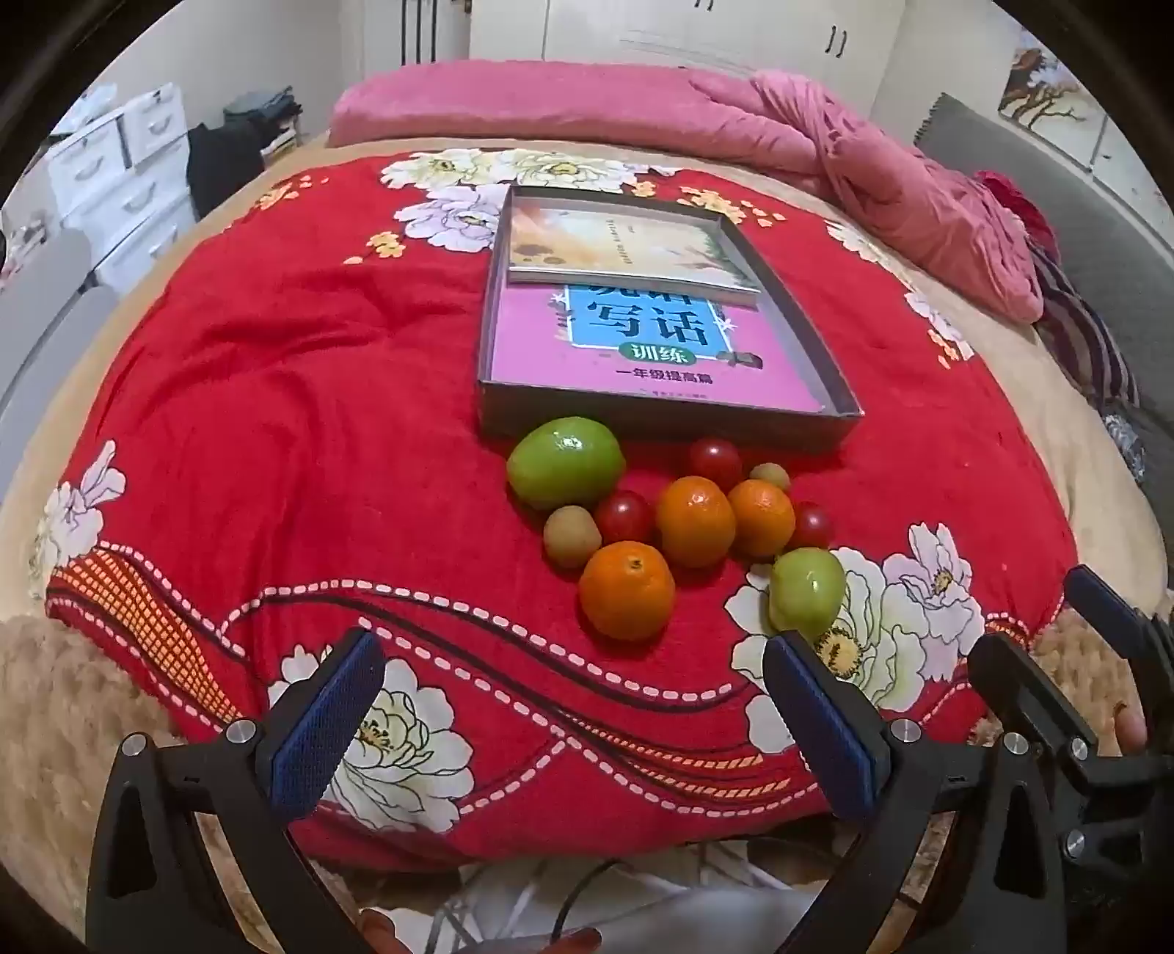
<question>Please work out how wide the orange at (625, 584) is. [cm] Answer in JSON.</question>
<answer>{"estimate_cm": 3.9}</answer>
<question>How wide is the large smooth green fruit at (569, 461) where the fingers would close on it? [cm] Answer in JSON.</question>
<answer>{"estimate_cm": 5.3}</answer>
